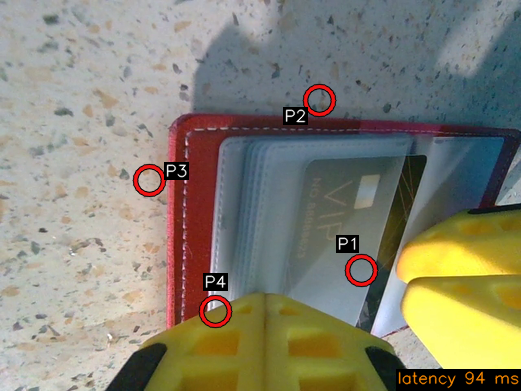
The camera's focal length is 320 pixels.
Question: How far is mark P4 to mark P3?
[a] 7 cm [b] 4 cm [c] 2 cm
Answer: [b] 4 cm

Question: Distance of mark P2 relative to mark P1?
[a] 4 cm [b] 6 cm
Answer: [b] 6 cm

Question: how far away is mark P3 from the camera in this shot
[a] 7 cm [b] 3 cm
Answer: [a] 7 cm

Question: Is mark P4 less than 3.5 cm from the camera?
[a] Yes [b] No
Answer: [b] No

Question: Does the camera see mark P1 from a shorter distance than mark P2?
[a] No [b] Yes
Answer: [a] No

